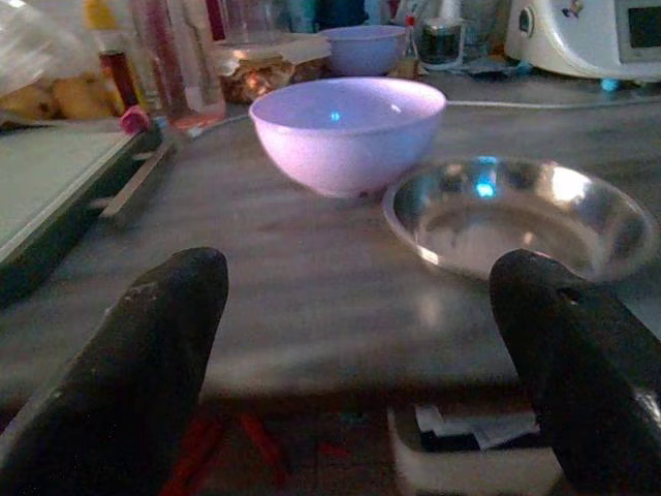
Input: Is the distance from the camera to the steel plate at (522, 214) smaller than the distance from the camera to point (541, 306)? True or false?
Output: false
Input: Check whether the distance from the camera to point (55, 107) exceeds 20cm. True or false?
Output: true
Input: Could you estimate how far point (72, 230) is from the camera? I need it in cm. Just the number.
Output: 29.3
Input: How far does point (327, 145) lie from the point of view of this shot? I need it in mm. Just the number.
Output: 263
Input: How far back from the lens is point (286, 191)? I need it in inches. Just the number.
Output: 13.5
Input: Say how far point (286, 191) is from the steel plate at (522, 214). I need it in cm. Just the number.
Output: 17.8
